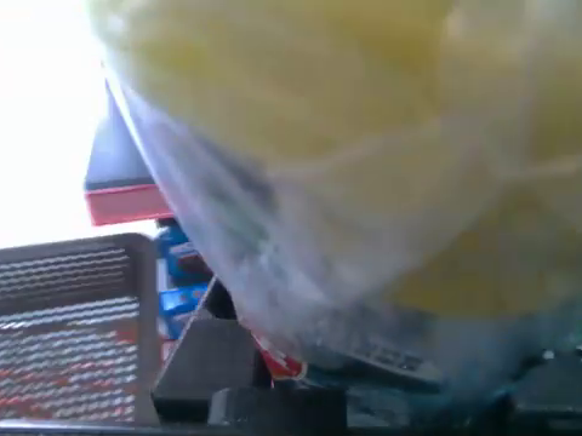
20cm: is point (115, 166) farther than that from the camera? Yes
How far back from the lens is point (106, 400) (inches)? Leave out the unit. 17
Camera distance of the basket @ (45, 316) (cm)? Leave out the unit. 47
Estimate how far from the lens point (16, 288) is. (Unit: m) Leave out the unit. 0.46
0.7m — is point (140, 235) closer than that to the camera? Yes
